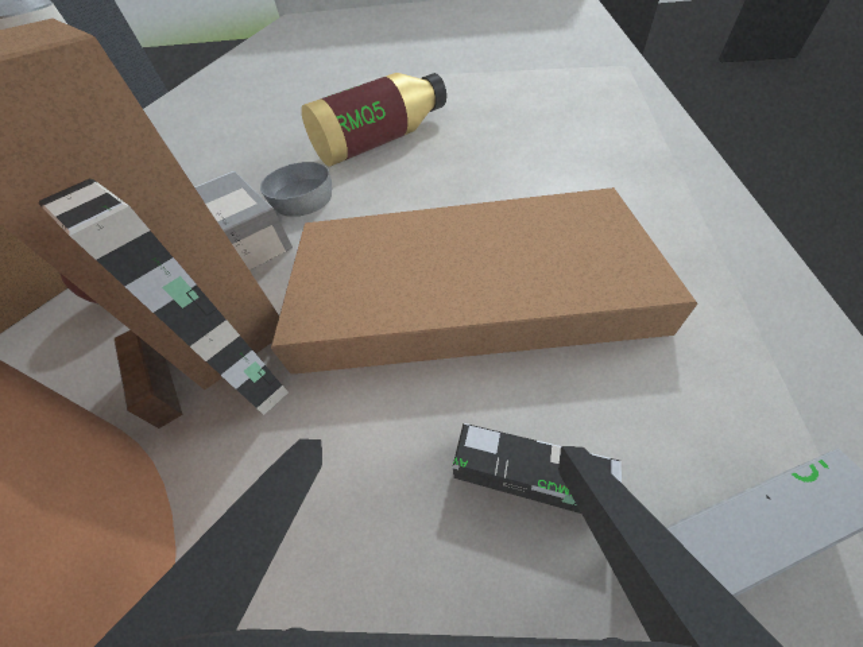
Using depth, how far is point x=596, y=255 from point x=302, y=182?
around 245 mm
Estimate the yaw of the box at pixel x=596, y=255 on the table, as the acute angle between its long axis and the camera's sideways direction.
around 4°
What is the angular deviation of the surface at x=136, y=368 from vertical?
around 89°
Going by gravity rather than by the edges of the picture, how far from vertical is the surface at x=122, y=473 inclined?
around 2°
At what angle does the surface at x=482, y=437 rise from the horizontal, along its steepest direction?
around 1°
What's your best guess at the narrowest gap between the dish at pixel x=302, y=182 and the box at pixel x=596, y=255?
around 48 mm
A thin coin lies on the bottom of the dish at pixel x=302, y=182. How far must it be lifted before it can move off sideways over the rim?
around 14 mm
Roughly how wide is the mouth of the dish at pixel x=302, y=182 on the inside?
around 53 mm
